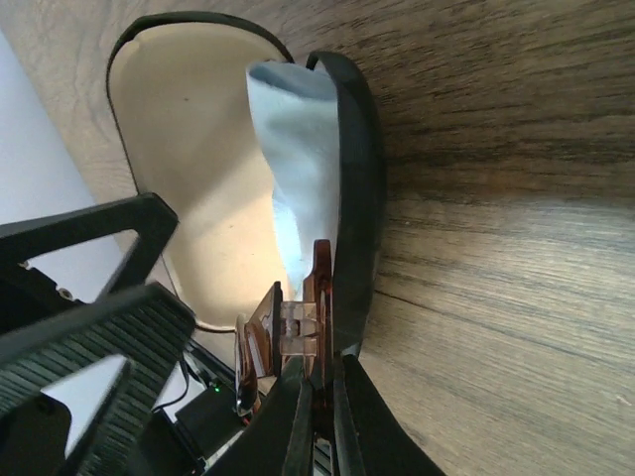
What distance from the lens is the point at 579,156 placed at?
0.09 m

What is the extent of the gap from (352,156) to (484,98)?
0.04 metres

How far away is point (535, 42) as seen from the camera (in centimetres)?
8.1

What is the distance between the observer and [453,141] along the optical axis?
106 mm

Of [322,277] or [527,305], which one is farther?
[527,305]

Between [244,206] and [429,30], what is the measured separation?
0.09m

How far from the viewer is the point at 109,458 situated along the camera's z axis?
0.292 feet

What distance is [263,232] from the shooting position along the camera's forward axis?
15.9cm

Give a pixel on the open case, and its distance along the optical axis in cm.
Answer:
(357,149), 10.0 cm

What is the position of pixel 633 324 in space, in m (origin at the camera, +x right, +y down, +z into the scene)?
(0.078, 0.021, 0.094)

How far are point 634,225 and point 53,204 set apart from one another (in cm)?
66.7

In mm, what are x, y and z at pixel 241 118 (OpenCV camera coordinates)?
(-26, -42, 135)

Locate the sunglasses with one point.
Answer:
(260,342)

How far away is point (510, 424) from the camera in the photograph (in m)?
0.14

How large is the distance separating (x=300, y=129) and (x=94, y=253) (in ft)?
2.01

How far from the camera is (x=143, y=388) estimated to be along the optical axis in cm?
8.8

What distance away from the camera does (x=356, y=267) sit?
4.34 inches

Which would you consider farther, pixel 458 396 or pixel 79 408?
pixel 79 408
